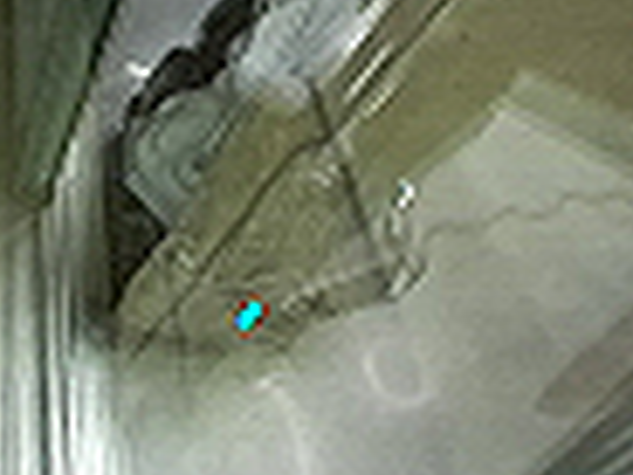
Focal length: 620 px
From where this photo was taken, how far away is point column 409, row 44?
Looks like 54 cm.
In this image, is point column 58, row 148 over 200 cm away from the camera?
No
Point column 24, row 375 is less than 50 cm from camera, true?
No
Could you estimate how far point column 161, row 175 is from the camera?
Its depth is about 132 cm.
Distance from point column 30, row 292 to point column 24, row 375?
I get 17 cm.
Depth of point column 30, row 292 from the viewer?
115 cm.
